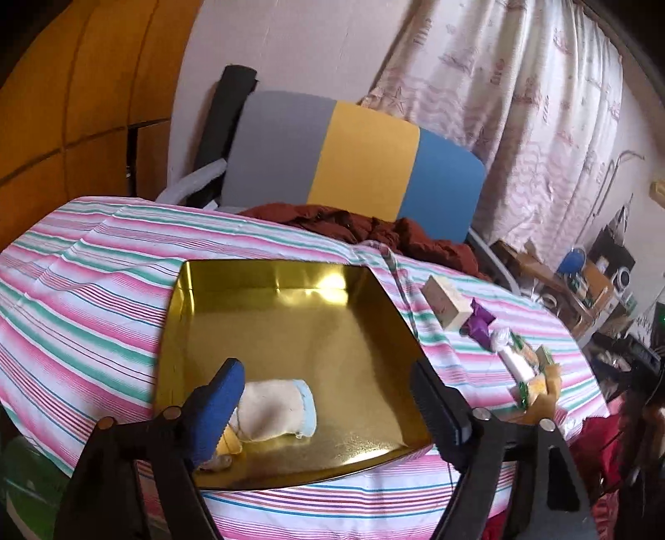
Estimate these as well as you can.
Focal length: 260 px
Is the point at (297,255) or the gold tray located at (328,283) the nearer one?
The gold tray located at (328,283).
Where along the depth axis is the point at (362,161), counting from the camera? Roughly is fine.
92 cm.
Estimate how far from the lens the point at (174,123) is. Roughly is fine.
100 cm.
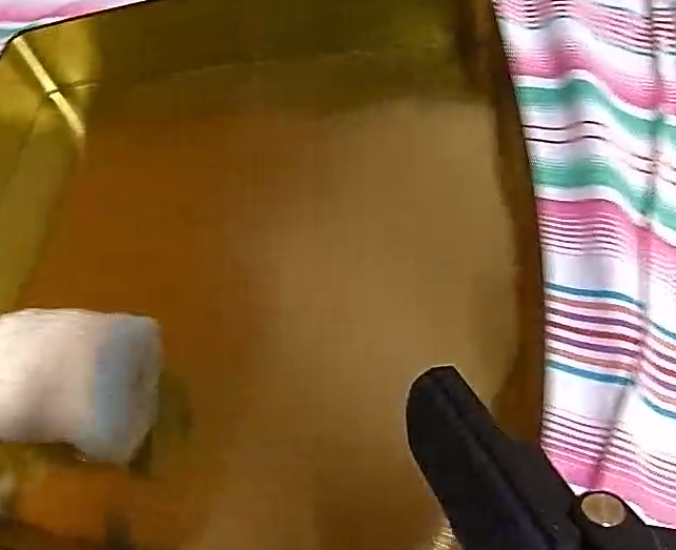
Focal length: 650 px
Is the rolled white cloth located at (68,387) or the shiny gold tin located at (268,40) the nearer one?
The rolled white cloth.
Where along the depth axis is the point at (187,304), counting from the camera? Roughly is fine.
28 cm.
Estimate how far from the lens the point at (387,79) is. Roughly is fine.
32 cm.
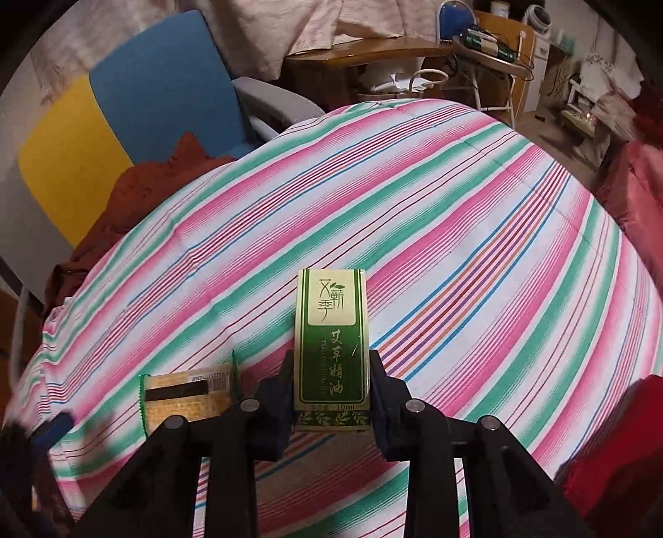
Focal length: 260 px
Is the small essential-oil box located at (331,343) or the point at (371,221) the nearer one?
The small essential-oil box located at (331,343).
Where along the depth axis is the point at (225,224), counting from the camera? Roughly is fine.
23 cm.
Estimate how far from the lens the point at (502,115) is. Roughly is fine.
102 cm.
